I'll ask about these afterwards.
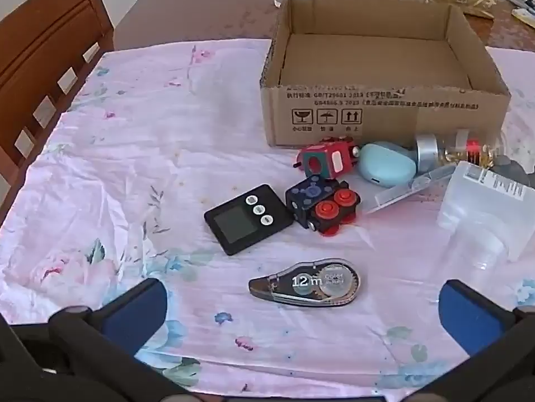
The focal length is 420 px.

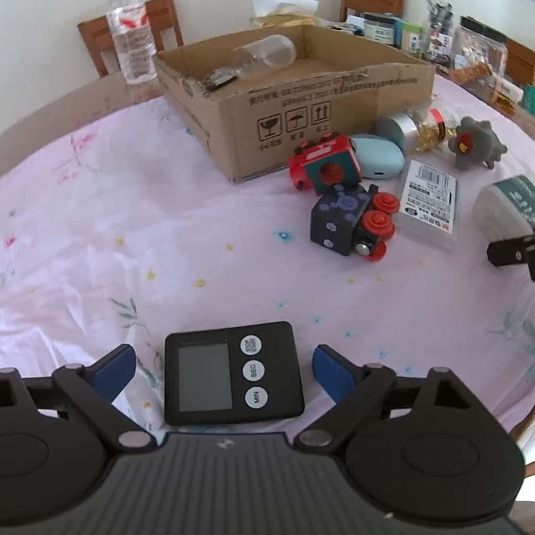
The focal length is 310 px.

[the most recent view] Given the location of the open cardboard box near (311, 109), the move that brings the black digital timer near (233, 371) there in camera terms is 6.3 centimetres to the right, 17.6 centimetres up and 5.8 centimetres forward.
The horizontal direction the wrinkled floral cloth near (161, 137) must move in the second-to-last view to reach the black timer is right.
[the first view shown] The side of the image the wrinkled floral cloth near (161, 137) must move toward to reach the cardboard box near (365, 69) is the right.
